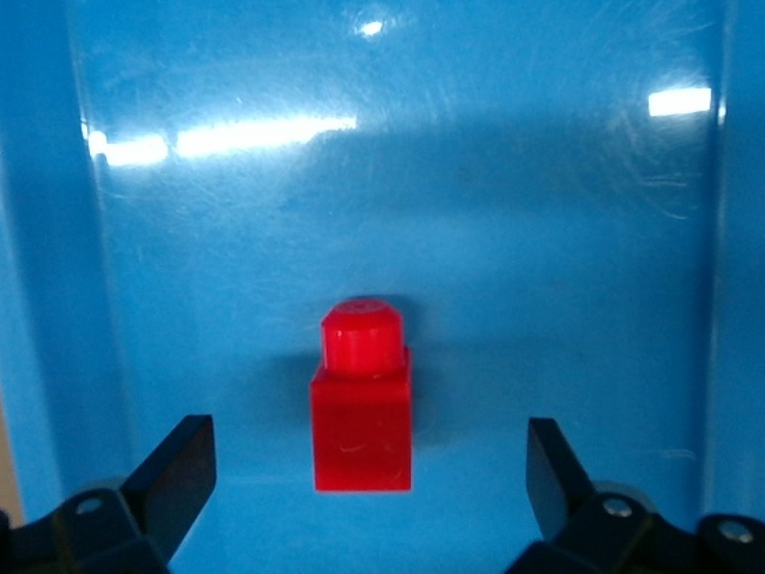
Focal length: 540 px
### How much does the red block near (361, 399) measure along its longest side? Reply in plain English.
Based on the photo, the length of the red block near (361, 399) is estimated at 61 millimetres.

